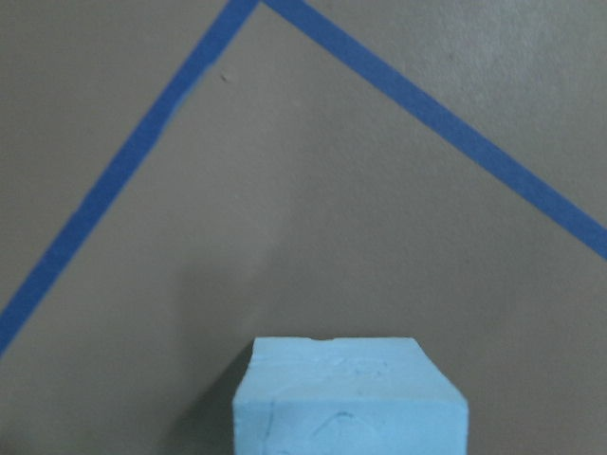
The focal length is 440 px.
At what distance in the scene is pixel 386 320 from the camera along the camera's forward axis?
6.89 inches

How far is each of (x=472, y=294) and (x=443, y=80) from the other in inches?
3.41

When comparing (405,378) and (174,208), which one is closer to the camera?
(405,378)

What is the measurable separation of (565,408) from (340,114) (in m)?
0.15

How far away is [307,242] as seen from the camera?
6.84 inches

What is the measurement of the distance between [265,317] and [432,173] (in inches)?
3.45

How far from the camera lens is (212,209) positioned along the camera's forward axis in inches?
6.80

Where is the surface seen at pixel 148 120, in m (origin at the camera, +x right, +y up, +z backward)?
(-0.061, 0.041, -0.172)

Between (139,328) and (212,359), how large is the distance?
0.03 metres

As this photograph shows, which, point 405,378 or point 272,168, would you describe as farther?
point 272,168

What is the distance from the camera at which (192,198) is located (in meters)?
0.17

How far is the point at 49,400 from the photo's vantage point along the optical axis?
17.2 centimetres

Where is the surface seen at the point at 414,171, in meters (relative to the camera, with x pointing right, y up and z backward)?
(0.044, 0.022, -0.174)

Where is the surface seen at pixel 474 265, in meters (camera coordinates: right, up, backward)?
(0.069, -0.016, -0.176)

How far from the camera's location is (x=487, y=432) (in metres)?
0.18

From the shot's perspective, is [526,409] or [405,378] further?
[526,409]

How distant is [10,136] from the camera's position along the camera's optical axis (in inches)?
6.71

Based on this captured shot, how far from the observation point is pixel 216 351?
0.569 feet

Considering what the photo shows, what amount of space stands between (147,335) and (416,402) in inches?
4.30

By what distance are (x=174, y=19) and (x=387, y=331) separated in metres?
0.15

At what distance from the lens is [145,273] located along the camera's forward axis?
0.17m
